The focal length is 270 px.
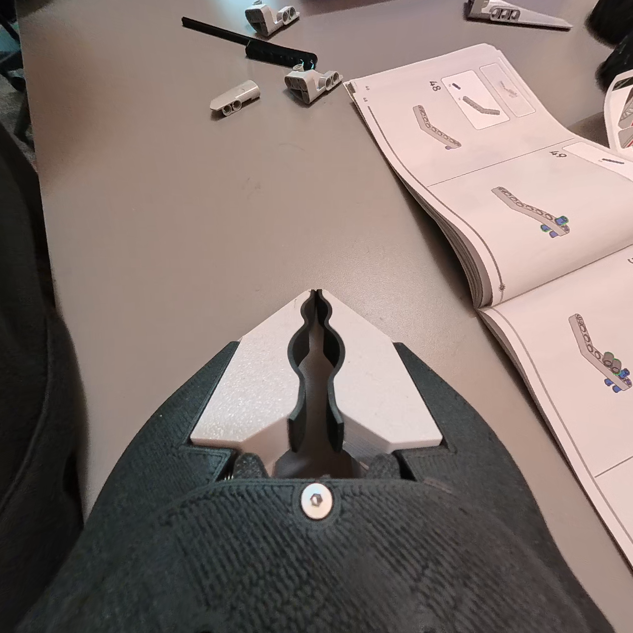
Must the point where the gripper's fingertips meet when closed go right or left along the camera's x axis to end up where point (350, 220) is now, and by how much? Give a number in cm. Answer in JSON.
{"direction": "right", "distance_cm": 2.2}

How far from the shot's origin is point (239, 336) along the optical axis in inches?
5.83

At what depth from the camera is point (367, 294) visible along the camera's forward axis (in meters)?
0.16

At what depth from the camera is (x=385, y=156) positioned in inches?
7.10

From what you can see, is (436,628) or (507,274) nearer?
(436,628)

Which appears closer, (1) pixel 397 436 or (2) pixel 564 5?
(1) pixel 397 436

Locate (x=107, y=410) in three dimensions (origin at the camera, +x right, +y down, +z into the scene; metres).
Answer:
(-0.107, 0.048, 0.137)

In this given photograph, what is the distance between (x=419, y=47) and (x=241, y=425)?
0.984 feet

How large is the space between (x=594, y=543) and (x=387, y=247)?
176mm

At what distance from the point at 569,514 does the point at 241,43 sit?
36.7 cm

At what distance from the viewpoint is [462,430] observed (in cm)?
6.6

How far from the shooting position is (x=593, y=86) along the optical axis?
203mm

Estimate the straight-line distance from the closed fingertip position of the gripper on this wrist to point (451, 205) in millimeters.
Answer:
93

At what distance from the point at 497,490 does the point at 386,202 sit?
161 mm

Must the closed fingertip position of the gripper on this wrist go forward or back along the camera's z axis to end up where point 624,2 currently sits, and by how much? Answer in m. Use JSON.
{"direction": "forward", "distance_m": 0.047}

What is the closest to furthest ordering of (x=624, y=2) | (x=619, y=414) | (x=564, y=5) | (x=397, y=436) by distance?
1. (x=397, y=436)
2. (x=619, y=414)
3. (x=624, y=2)
4. (x=564, y=5)

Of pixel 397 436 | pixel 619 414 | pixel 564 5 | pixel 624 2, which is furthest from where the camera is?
pixel 564 5

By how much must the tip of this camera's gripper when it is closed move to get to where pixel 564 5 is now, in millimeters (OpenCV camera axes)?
(214, -253, 76)

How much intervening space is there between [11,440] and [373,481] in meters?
0.16

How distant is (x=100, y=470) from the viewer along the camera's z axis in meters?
0.13

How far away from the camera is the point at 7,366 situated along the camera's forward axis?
12.7cm

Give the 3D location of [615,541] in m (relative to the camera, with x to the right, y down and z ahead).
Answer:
(0.141, 0.106, 0.125)

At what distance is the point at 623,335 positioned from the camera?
0.15m

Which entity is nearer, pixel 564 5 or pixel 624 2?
pixel 624 2

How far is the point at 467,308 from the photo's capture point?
154mm

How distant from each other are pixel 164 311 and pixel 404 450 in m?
0.14

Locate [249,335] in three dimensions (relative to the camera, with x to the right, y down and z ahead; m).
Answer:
(-0.024, 0.007, 0.097)
